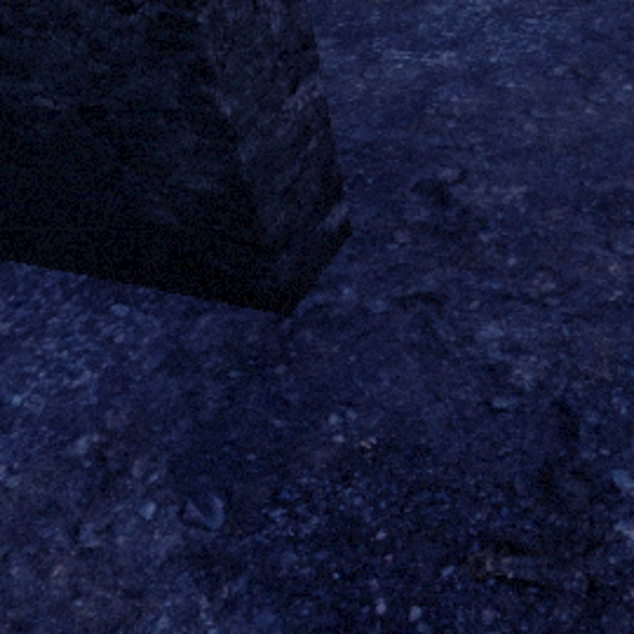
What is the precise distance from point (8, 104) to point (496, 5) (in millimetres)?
3502

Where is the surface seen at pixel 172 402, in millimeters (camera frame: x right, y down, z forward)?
(-535, 339, 2956)

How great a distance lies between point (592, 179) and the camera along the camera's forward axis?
11.4ft

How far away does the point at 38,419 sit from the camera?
3049mm

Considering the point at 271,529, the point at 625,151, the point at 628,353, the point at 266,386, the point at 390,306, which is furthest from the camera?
the point at 625,151

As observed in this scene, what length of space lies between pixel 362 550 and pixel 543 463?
0.65 metres

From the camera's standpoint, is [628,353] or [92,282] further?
[92,282]

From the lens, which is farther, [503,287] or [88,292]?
[88,292]

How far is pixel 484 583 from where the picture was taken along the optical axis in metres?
2.11

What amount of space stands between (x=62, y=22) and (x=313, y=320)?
1.38m

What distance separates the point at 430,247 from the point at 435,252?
0.04m

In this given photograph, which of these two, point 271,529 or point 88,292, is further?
point 88,292

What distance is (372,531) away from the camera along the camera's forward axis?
232cm

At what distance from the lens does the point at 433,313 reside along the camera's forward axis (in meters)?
3.02

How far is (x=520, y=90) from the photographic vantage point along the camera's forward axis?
427 cm

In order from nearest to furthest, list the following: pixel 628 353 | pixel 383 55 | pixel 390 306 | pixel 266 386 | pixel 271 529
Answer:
pixel 271 529, pixel 628 353, pixel 266 386, pixel 390 306, pixel 383 55

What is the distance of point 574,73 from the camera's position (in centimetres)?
430

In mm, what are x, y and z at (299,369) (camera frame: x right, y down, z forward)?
(-52, 213, 2941)

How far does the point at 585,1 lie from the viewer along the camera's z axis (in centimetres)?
503

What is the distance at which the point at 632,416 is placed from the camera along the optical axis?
242cm

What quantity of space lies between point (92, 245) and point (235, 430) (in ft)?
4.14

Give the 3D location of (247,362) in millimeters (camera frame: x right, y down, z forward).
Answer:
(-257, 191, 3035)

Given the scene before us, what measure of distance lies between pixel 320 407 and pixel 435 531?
2.27 ft
